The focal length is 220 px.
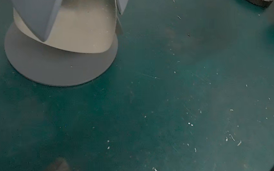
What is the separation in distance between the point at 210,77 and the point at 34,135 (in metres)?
0.242

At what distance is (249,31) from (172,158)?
0.314 meters

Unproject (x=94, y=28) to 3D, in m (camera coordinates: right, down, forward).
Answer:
(-0.042, -0.057, 0.227)

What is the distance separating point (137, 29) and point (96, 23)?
13.5 centimetres

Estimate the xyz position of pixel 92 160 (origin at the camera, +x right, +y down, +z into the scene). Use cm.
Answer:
(-4.2, 7.0, 24.5)

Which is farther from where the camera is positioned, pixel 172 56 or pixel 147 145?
pixel 172 56

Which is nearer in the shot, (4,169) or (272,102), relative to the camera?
(4,169)

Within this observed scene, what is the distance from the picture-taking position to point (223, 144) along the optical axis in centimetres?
28.2

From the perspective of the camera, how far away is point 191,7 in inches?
16.36

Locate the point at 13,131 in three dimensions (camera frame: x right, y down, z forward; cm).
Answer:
(-11.8, 4.0, 24.6)

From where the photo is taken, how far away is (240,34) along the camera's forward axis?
406 mm

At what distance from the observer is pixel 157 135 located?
27.1 cm

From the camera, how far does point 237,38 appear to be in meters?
0.397

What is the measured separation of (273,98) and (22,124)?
355mm

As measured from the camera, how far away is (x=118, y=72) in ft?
0.995

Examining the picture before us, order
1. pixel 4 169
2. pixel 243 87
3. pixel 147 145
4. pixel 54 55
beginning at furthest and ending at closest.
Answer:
1. pixel 243 87
2. pixel 54 55
3. pixel 147 145
4. pixel 4 169

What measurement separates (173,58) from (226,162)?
6.17 inches

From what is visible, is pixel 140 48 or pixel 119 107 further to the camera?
pixel 140 48

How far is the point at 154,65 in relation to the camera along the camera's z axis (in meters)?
0.323

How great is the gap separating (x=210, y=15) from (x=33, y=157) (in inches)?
14.36

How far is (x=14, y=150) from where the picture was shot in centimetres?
23.8

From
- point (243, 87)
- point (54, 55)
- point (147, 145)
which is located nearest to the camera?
point (147, 145)

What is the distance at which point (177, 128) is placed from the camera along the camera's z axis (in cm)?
28.0
